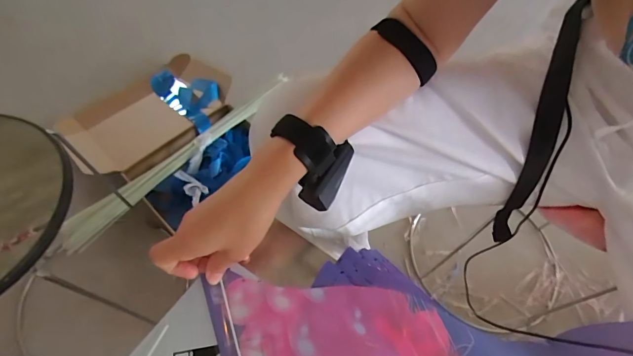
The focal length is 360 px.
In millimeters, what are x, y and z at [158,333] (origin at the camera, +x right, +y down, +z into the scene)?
(-148, 146, 335)

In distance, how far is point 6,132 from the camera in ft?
1.605

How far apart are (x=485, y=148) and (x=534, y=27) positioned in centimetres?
17.4

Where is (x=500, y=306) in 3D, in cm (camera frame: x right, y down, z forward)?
(42.0, 29.4, 81.7)

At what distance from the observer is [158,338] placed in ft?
1.084

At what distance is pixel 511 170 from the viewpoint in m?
0.410

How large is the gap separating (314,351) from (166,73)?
3.619 feet

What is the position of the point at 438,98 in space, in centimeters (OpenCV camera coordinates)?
(13.1, -8.5, 38.3)

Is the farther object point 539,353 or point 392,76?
point 539,353

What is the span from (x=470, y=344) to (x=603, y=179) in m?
0.235

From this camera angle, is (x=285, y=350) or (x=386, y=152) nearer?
(x=285, y=350)

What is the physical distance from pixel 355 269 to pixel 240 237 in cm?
13.2

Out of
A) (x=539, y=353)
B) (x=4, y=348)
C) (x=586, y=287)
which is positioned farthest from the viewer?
(x=586, y=287)

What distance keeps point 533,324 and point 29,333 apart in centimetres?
102.0

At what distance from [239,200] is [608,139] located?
0.382 meters

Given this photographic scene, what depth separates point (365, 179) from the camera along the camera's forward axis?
41.1cm

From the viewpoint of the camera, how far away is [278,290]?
0.355 metres

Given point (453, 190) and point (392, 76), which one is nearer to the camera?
point (392, 76)

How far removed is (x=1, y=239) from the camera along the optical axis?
0.412m

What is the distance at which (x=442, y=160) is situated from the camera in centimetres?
40.5

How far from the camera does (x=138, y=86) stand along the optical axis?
4.756ft

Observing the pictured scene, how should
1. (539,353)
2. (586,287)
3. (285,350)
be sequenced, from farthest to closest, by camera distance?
(586,287)
(539,353)
(285,350)

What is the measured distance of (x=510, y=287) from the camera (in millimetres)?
840
